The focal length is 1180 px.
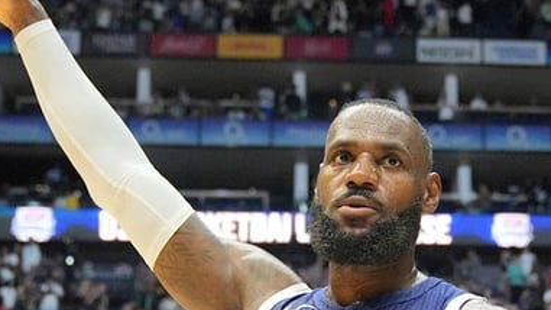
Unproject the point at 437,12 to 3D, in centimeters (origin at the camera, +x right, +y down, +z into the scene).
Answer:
(411, -361, 3001)

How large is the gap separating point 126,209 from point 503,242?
23192 millimetres

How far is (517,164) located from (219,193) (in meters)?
7.52

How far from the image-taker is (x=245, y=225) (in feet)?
82.5

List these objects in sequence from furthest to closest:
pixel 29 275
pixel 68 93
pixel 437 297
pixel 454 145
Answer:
pixel 454 145
pixel 29 275
pixel 68 93
pixel 437 297

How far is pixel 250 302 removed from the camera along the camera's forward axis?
8.31ft

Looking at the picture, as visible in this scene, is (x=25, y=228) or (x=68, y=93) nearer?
(x=68, y=93)

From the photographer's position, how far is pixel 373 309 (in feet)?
7.66

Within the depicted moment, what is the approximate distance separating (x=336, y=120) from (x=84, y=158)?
597 millimetres

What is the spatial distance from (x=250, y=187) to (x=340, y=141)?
2836 centimetres

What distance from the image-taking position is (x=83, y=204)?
25862 mm

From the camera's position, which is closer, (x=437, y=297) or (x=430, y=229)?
(x=437, y=297)

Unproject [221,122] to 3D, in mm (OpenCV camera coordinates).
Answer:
(-1237, -752, 27829)

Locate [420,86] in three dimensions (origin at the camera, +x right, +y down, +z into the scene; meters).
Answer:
(3.77, -1.79, 30.82)

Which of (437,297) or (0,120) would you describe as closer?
(437,297)

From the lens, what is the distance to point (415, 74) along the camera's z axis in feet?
98.5

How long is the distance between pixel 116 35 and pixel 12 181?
181 inches

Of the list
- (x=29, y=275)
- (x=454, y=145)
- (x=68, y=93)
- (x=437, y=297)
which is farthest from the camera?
(x=454, y=145)

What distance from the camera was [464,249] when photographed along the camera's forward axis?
26320 millimetres

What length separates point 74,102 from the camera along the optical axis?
2.73 meters

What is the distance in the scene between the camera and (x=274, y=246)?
85.7 ft

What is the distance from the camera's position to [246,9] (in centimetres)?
3001

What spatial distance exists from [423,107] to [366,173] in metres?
26.8
